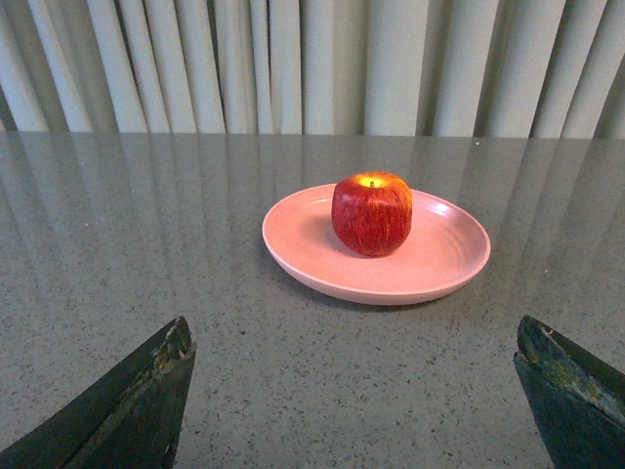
Side of the apple with respect to the end effector: left or right? Answer: Right.
How far forward along the approach axis does the apple sit relative to the gripper's fingertips? I need it in centimetres. Roughly is fine. Answer: ~20 cm.
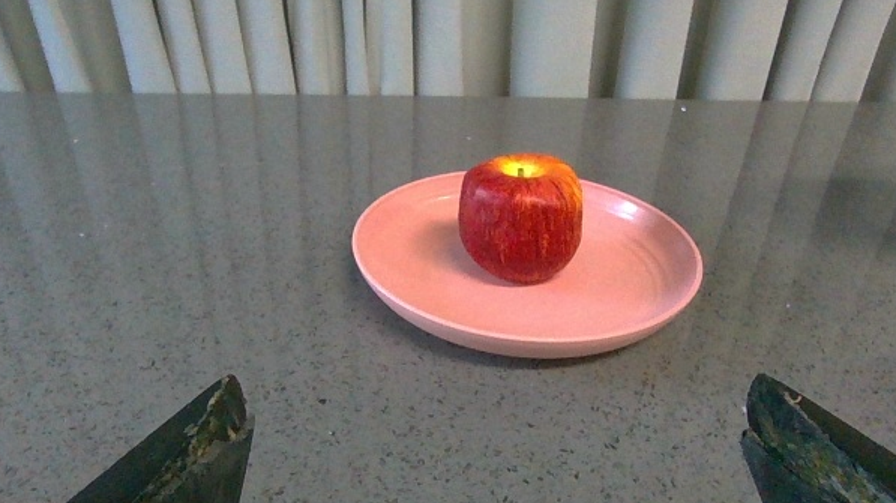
Side of the plate located at (628, 296) with respect to the end effector: left or right? Answer: Right.
How far forward along the approach axis does the plate located at (628, 296) sit relative to the gripper's fingertips? I need it in centimetres. Roughly is fine. Answer: ~20 cm.
